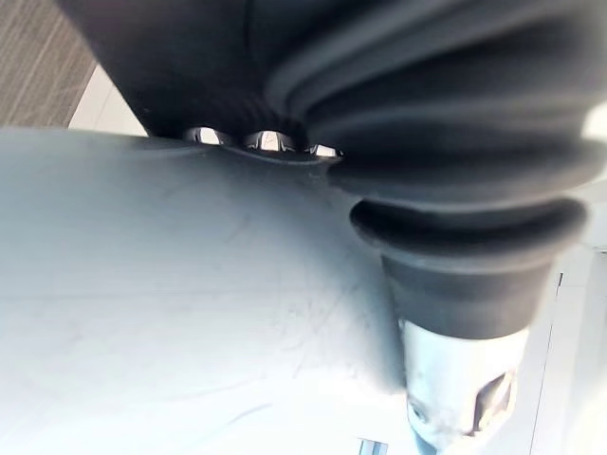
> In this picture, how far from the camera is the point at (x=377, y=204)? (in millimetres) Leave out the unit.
64
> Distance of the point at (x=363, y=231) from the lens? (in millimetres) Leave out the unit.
69
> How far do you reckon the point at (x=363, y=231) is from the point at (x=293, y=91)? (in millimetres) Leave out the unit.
35
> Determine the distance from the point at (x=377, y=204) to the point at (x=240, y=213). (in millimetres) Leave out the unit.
37
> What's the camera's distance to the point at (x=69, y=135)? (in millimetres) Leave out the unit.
75
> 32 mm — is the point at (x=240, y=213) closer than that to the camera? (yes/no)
no
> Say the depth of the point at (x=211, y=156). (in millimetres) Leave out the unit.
81
